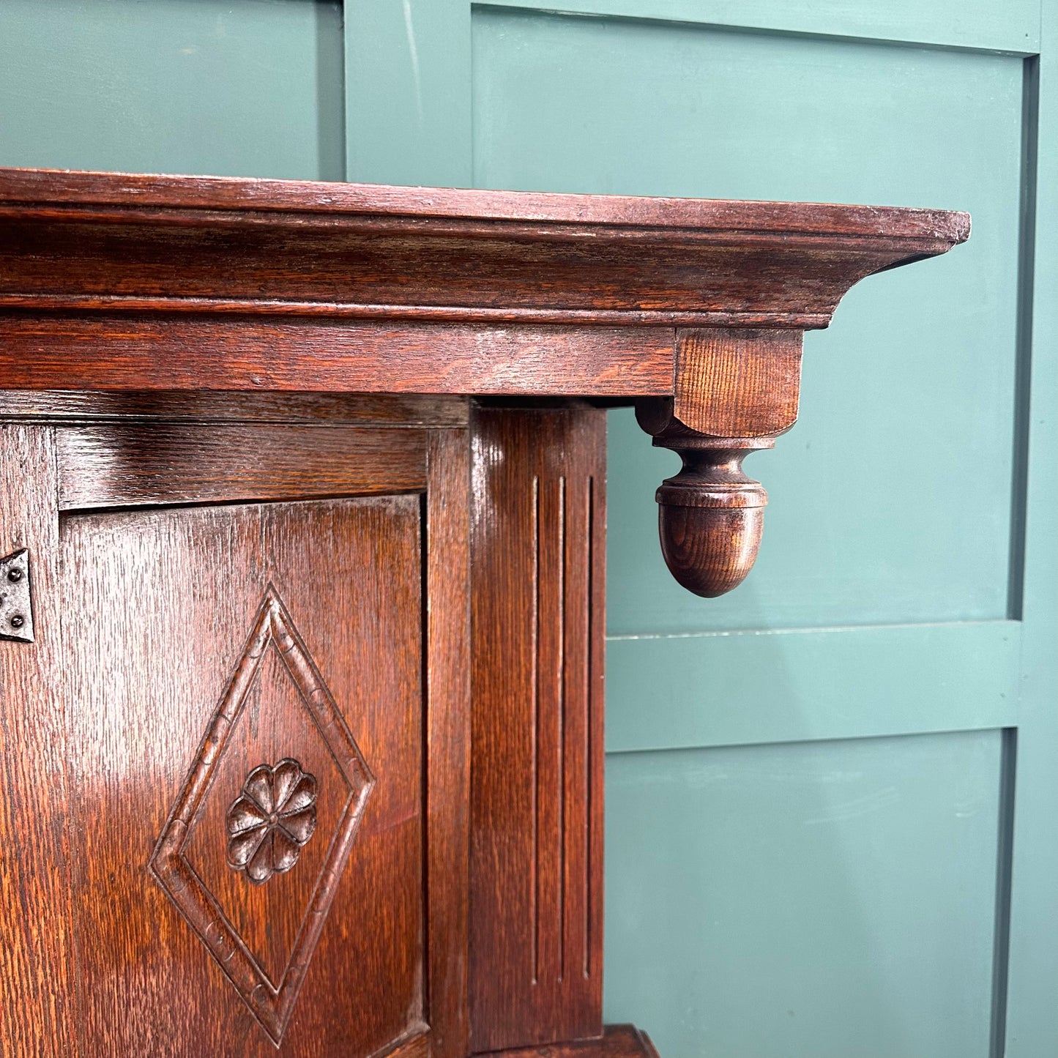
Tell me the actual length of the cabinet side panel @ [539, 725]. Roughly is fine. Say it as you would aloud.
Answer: Four hundred nine millimetres.
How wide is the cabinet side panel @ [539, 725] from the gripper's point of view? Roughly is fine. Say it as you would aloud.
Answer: Seventy-nine millimetres.
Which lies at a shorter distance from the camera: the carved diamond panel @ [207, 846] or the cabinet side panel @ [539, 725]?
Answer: The carved diamond panel.
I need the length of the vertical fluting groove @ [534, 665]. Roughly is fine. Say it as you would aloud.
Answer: Three hundred twenty-eight millimetres.
